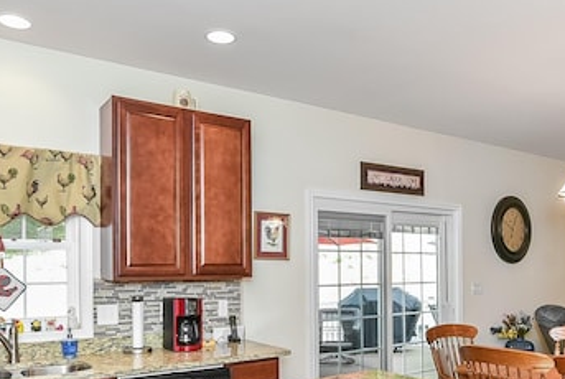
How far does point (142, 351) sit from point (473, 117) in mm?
3309

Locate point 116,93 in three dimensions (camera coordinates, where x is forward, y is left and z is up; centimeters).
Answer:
(360, 105, 60)

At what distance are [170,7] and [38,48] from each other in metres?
1.04

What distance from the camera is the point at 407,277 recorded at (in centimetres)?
492

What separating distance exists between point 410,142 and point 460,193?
83 centimetres

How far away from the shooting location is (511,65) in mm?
3413

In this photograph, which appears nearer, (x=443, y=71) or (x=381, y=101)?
(x=443, y=71)

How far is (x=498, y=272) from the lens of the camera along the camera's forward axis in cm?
555

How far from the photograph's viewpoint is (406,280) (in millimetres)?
4902

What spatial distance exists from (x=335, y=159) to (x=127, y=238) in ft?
6.44

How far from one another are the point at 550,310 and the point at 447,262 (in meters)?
1.38

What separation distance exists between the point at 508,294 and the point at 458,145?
174 centimetres

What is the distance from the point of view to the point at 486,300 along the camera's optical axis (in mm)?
5391

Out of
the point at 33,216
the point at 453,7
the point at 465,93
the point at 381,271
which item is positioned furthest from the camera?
the point at 381,271

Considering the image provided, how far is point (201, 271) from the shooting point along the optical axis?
3407mm

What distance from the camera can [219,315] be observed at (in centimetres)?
372

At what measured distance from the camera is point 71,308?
3296 millimetres

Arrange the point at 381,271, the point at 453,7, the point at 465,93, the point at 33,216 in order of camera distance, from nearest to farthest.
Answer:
the point at 453,7 → the point at 33,216 → the point at 465,93 → the point at 381,271

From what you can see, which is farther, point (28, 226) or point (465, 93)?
point (465, 93)

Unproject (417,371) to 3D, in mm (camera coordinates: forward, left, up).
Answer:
(4891, -1307, -1757)

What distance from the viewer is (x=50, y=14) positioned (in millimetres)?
2937

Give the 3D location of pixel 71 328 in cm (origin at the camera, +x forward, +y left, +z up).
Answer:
(326, 127, -85)

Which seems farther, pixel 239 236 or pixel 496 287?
pixel 496 287
